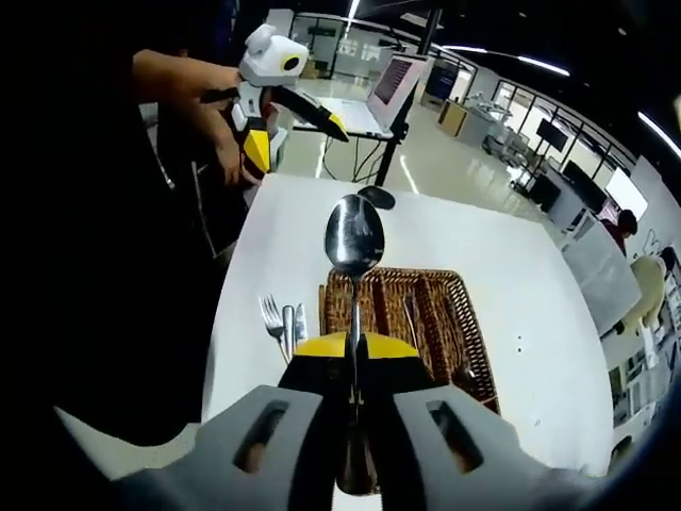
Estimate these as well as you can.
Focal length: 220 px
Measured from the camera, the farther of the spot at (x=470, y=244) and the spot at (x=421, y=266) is the spot at (x=470, y=244).
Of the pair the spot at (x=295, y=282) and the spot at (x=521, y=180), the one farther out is the spot at (x=521, y=180).
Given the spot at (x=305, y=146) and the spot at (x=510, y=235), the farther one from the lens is the spot at (x=305, y=146).
